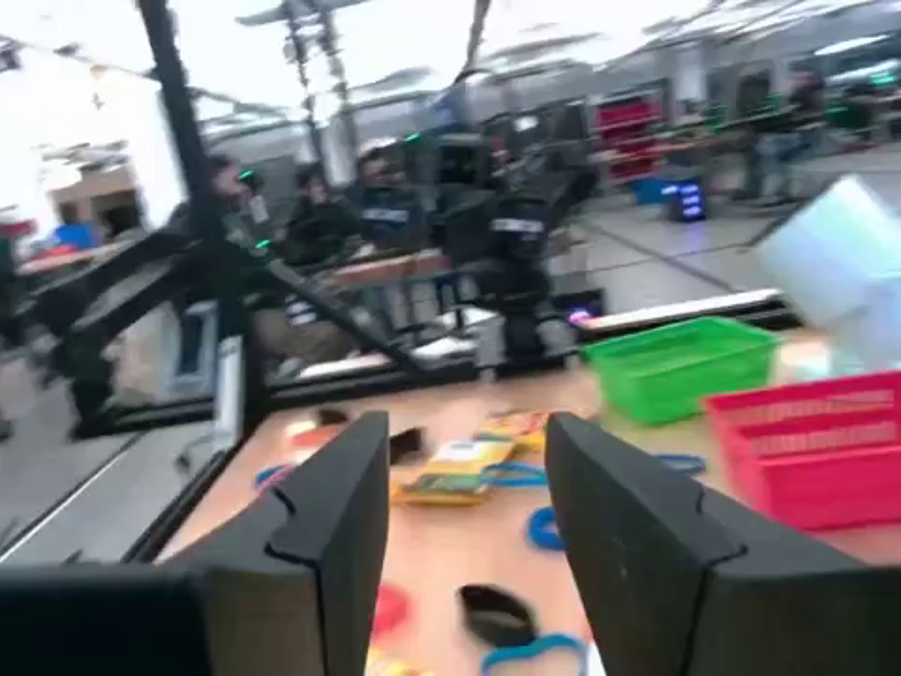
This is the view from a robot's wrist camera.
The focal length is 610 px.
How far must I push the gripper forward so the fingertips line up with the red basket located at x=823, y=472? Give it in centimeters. 22.1
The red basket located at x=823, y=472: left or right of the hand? right
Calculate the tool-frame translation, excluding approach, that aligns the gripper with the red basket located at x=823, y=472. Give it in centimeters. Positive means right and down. 23.6, 15.2
